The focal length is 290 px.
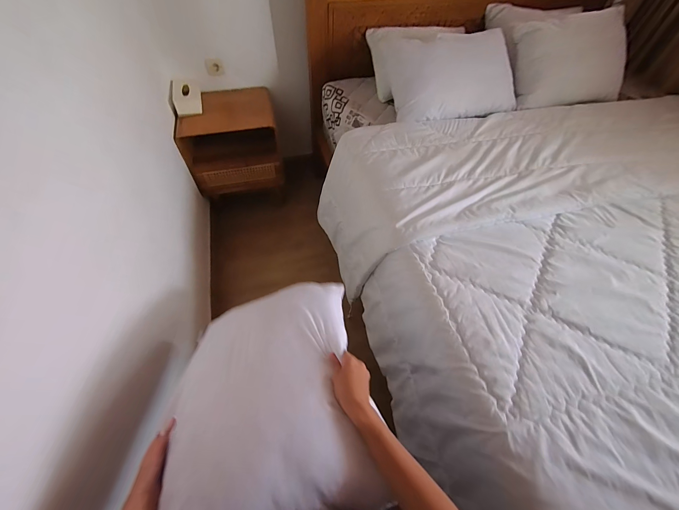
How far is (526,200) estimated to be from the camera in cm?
103.1

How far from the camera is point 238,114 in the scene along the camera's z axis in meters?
1.661

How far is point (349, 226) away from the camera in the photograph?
4.241ft

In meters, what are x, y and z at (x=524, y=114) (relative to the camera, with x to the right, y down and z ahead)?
(0.935, -0.710, 1.440)

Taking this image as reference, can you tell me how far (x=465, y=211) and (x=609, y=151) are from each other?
0.875 metres

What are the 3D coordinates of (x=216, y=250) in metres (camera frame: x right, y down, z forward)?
(-0.842, -0.030, 1.958)

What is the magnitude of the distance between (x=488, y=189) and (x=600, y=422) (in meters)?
0.752

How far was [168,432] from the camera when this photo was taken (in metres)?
0.482

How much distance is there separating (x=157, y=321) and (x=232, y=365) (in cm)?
57.0

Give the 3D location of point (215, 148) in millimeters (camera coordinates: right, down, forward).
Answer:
(-744, -639, 1711)

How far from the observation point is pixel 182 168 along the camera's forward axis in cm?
152.4

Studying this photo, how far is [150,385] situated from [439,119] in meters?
1.555

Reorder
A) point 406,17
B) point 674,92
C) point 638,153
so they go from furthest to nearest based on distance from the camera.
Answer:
1. point 674,92
2. point 406,17
3. point 638,153

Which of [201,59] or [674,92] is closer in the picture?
[201,59]

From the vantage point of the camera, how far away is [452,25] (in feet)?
5.295

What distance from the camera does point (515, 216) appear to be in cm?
99.2

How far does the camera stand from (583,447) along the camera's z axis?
2.061 feet

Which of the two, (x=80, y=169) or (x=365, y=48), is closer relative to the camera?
(x=80, y=169)

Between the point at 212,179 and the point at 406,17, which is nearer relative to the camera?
the point at 406,17

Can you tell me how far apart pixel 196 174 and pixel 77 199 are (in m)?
1.145

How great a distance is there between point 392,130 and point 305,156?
1.002 m

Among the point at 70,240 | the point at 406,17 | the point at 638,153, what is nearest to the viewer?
the point at 70,240

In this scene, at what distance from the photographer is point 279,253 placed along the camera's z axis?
1.989 meters
